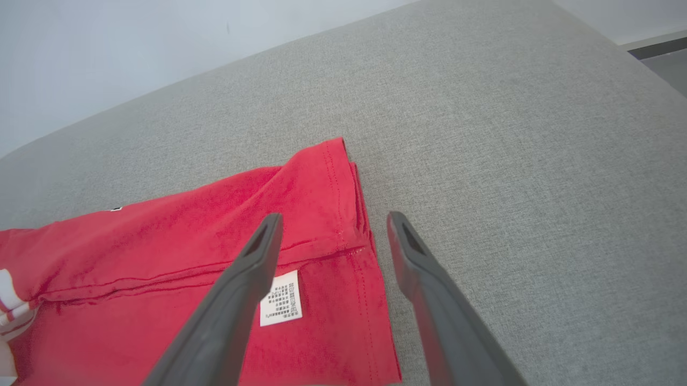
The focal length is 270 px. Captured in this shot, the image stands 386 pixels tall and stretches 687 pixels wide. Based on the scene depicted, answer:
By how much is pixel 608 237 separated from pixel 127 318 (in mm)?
347

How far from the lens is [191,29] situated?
486mm

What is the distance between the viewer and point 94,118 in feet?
1.296

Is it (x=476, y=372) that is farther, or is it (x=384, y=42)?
(x=384, y=42)

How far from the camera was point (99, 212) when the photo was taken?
0.253 metres

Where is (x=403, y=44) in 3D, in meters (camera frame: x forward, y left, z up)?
(0.299, -0.068, 0.195)

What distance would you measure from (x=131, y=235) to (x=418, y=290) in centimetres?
25.2

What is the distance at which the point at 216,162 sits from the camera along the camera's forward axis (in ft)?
0.839

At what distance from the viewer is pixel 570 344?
0.468ft

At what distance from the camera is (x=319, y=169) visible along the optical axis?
0.671ft

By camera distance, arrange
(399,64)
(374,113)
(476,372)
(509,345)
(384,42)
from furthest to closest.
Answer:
(384,42)
(399,64)
(374,113)
(509,345)
(476,372)

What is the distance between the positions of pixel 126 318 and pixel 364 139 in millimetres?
243

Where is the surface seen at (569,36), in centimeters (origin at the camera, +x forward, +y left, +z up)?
(26.2, -23.5, 18.6)

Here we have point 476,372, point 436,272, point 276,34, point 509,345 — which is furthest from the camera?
point 276,34

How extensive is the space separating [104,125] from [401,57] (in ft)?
1.389

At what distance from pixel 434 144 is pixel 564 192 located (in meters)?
0.096

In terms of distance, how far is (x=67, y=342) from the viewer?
0.634ft

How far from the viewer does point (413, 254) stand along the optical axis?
3.42 inches

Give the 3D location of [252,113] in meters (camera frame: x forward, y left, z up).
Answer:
(0.285, 0.101, 0.109)

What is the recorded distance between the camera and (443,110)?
0.230 metres

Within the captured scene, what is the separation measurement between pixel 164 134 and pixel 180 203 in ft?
0.456

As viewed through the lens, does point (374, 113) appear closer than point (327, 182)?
No

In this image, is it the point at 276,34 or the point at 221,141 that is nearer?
the point at 221,141
